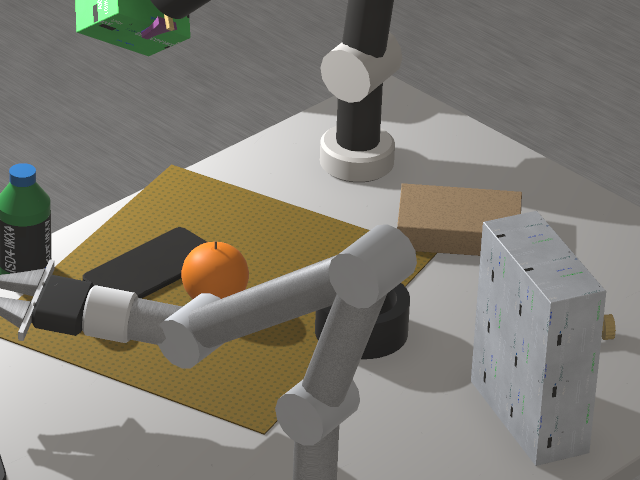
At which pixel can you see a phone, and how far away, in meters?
(147, 264), 3.485 meters

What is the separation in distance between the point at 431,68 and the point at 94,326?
203.8cm

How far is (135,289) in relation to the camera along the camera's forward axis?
3.44 m

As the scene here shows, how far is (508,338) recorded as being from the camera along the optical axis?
3212 millimetres

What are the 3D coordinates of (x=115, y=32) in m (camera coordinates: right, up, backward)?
(-0.255, 0.259, -3.757)

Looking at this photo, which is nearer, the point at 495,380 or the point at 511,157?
the point at 495,380

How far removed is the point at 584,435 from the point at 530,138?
71.87 inches

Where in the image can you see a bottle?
[24, 223]

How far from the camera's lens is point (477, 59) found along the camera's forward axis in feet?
17.09

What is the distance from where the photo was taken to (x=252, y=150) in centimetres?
371.9

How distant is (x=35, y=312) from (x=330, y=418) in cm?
40.5

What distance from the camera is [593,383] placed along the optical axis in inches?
125.16

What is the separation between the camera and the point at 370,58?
11.751 feet

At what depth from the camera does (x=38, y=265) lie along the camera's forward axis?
11.307 ft

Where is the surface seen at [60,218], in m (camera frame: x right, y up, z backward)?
(-0.409, 0.034, -4.753)

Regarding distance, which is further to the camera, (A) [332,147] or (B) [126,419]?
(A) [332,147]

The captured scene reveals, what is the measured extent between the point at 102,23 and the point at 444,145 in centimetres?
45.0

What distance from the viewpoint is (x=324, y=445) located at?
3024 mm

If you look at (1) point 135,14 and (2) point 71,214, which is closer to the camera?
(1) point 135,14
